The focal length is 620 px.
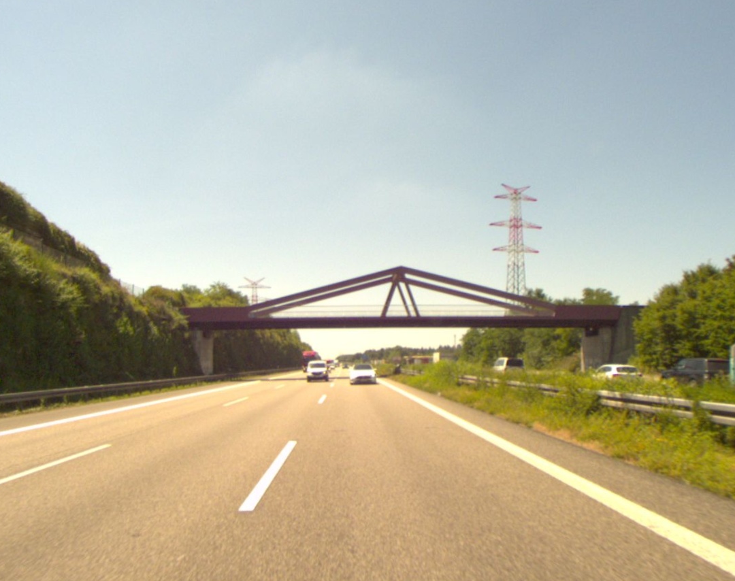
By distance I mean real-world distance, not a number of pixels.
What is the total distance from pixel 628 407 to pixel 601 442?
163cm

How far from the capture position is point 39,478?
29.6 ft

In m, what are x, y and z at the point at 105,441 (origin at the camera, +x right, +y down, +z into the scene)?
(-6.08, 3.49, 13.63)

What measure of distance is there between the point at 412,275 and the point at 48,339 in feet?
135

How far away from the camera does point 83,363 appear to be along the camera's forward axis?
33773 mm

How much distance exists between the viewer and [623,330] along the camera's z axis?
65.5m

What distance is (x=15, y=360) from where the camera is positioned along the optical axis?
2698 cm

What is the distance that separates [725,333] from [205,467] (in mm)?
46042

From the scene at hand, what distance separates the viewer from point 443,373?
32864mm

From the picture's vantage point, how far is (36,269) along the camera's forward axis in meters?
31.3

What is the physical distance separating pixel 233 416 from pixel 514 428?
917cm

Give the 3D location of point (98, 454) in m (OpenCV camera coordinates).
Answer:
(-5.23, 3.18, 11.37)

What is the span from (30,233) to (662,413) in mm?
43471

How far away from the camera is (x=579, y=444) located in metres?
11.2

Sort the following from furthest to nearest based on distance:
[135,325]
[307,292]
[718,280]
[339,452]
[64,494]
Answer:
[307,292]
[718,280]
[135,325]
[339,452]
[64,494]

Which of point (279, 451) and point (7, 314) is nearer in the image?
point (279, 451)

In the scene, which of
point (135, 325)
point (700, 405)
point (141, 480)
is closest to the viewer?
point (141, 480)

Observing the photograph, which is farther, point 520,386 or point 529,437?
point 520,386

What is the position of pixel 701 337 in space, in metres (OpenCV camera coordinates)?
(25.86, 3.91, 49.84)

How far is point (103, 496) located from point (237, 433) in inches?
276

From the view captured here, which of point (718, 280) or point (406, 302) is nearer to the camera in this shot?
point (718, 280)

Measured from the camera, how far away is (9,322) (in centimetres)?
2960

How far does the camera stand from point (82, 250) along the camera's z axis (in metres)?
51.3
